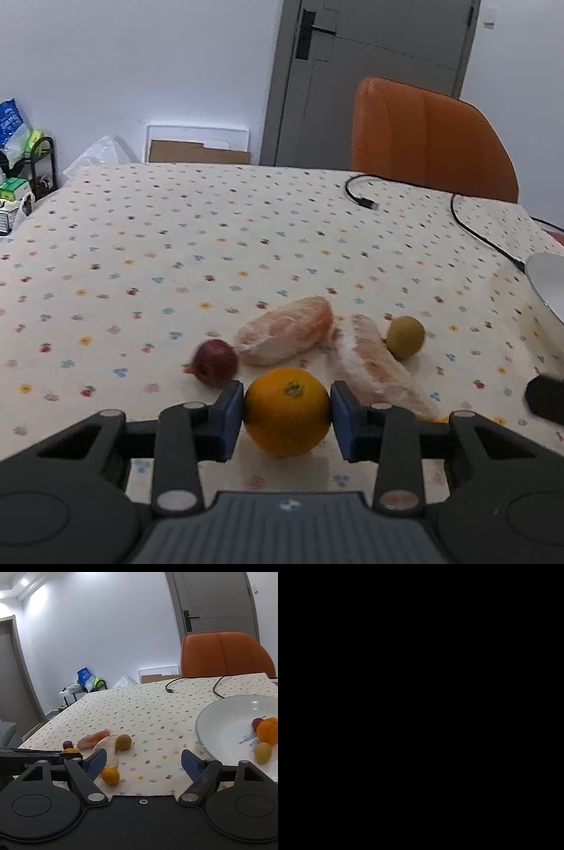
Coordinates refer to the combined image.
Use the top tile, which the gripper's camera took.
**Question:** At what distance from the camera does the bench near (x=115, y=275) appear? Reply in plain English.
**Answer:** In camera coordinates, the bench near (x=115, y=275) has a depth of 10.2 in.

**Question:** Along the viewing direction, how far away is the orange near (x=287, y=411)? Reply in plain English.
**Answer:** From the lens, the orange near (x=287, y=411) is about 5.1 in away.

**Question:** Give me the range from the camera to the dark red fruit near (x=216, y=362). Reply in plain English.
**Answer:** The camera is separated from the dark red fruit near (x=216, y=362) by 7.2 in.

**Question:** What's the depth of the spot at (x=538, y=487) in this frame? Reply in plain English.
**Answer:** The estimated depth of the spot at (x=538, y=487) from the camera is 2.1 in.

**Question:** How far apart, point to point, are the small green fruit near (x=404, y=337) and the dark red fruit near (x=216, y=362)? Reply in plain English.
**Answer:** From the small green fruit near (x=404, y=337) to the dark red fruit near (x=216, y=362) it is 4.4 in.

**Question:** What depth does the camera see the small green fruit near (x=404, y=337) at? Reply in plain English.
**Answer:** Relative to the camera, the small green fruit near (x=404, y=337) sits at a depth of 8.7 in.

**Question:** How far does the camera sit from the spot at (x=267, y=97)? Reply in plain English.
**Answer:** In this image, the depth of the spot at (x=267, y=97) is roughly 59.5 in.

